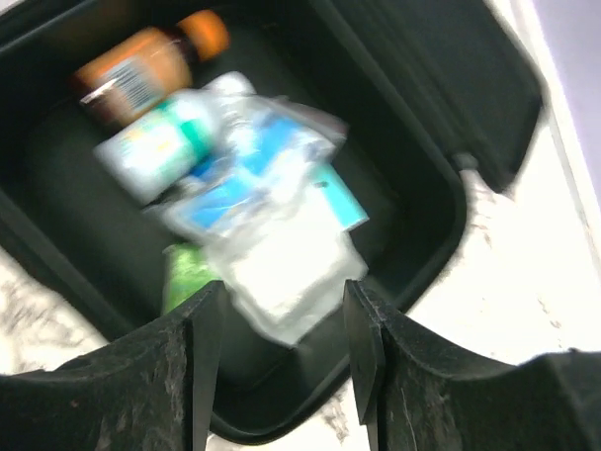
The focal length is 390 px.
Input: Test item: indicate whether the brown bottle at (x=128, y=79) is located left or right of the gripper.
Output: Left
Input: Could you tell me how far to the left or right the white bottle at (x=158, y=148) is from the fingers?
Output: 7.8cm left
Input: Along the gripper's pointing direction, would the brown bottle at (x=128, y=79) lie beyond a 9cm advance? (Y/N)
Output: Y
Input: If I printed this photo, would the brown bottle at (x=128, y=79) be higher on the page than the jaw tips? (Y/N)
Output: Y
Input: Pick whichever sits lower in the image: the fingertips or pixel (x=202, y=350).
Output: Pixel (x=202, y=350)
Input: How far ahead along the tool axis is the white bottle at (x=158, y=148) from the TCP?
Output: 11.1cm
